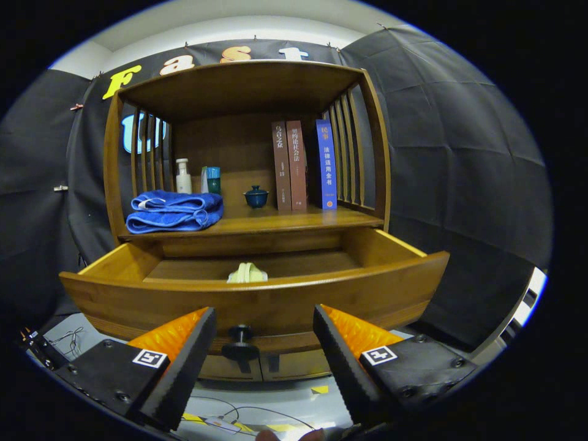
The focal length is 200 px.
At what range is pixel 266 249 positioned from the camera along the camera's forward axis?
1.582 feet

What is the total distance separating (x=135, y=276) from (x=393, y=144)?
1.139m

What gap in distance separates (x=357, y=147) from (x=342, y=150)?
9.4 cm

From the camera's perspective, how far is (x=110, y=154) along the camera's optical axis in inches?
9.63

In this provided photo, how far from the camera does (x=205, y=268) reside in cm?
39.4

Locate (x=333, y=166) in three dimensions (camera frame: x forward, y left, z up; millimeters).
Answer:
(485, -102, 154)

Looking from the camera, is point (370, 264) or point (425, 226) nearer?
point (370, 264)

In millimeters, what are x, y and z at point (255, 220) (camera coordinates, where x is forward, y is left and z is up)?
(406, 78, 1)

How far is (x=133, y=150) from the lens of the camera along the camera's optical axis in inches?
13.13

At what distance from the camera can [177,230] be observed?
31.4 cm

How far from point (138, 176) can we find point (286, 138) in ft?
1.274

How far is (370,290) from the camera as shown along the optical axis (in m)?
0.185

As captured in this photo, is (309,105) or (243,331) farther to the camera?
(309,105)

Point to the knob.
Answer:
(239,343)

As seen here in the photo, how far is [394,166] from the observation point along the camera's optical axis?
87.7cm

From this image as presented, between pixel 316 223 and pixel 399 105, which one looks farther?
pixel 399 105

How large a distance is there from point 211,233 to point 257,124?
490mm

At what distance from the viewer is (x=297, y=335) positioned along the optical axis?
0.183m
